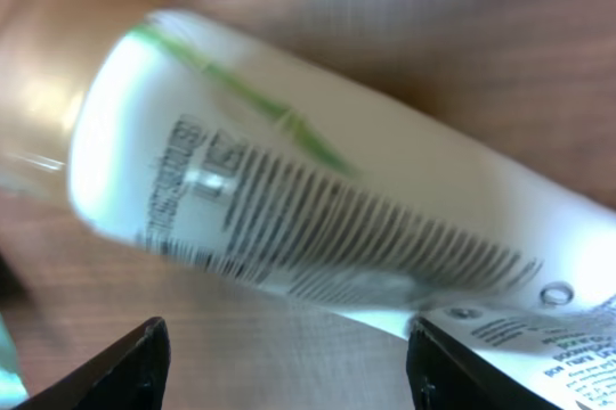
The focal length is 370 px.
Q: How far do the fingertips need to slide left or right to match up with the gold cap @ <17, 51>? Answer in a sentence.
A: Compared with the fingertips, the gold cap @ <17, 51> sits off to the side by 75 mm left.
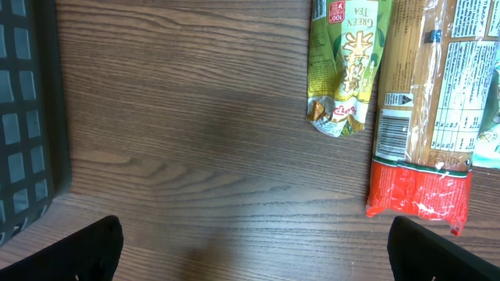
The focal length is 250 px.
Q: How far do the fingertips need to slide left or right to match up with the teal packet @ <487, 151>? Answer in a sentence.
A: Compared with the fingertips, the teal packet @ <487, 151> sits off to the side by 201 mm right.
